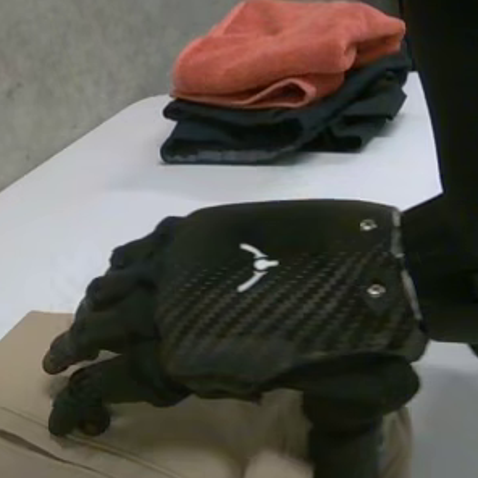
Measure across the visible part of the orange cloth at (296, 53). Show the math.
True span ≈ 21.9 cm
Edge pixels: (183, 53), (394, 53)
Span in pixels = 394 − 183 = 211 px
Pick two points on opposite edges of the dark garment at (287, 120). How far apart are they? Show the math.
True span ≈ 25.3 cm
Edge pixels: (161, 147), (405, 96)
Span in pixels = √((405 − 161)² + (147 − 96)²) = 249 px
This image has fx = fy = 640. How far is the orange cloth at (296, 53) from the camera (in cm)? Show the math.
Depth = focal length × true span ÷ span in pixels = 640 × 21.9 ÷ 211 = 66.4 cm
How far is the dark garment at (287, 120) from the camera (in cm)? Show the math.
Depth = focal length × true span ÷ span in pixels = 640 × 25.3 ÷ 249 = 65.0 cm
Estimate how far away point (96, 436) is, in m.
0.32
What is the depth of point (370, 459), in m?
0.24
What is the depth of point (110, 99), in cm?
98.1
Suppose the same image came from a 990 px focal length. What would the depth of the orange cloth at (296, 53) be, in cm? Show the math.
Depth = focal length × true span ÷ span in pixels = 990 × 21.9 ÷ 211 = 102.8 cm
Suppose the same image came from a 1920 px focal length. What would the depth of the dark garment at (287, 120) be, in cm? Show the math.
Depth = focal length × true span ÷ span in pixels = 1920 × 25.3 ÷ 249 = 195.1 cm
